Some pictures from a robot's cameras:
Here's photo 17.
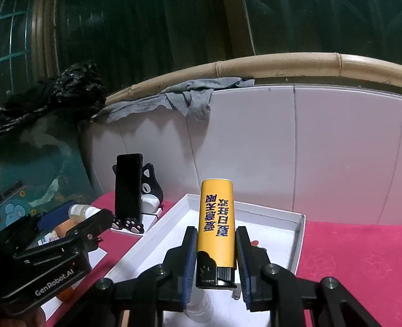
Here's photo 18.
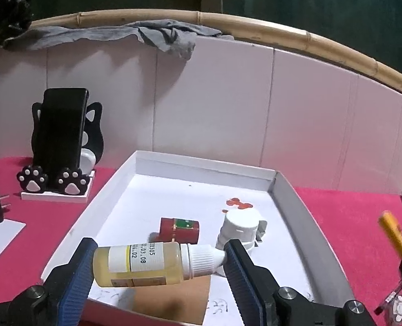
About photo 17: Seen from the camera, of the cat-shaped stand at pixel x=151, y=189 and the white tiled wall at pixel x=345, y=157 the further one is the cat-shaped stand.
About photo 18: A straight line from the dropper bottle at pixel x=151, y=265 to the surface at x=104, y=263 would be 2.1 centimeters long.
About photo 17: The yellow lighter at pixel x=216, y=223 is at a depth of 11.7 centimeters.
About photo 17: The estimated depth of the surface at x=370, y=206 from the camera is 25.7 centimeters.
